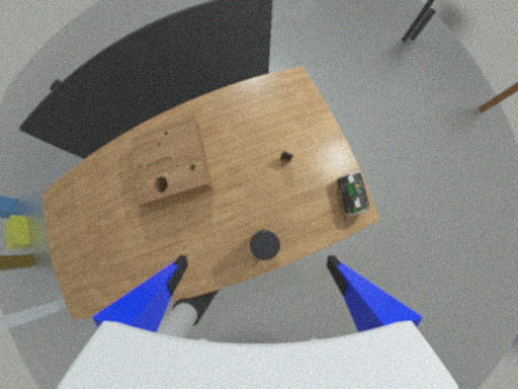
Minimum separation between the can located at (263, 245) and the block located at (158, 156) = 16.9 cm
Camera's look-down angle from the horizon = 82 deg
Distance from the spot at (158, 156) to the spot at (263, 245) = 36.6 cm
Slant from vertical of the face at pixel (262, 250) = 90 deg
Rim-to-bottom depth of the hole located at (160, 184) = 5.9 cm
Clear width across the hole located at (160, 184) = 4.5 cm
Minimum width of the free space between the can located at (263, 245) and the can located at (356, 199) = 20.1 cm
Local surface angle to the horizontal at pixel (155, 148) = 3 deg
